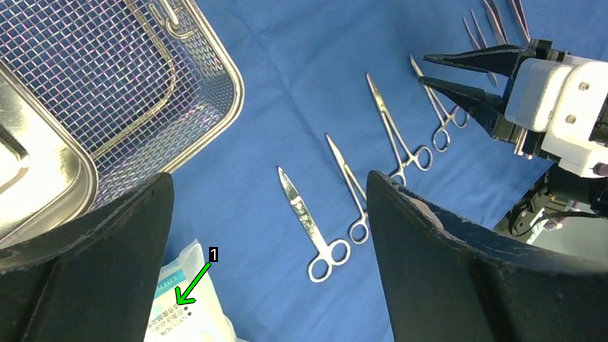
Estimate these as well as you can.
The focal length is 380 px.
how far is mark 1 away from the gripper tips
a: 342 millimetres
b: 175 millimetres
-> b
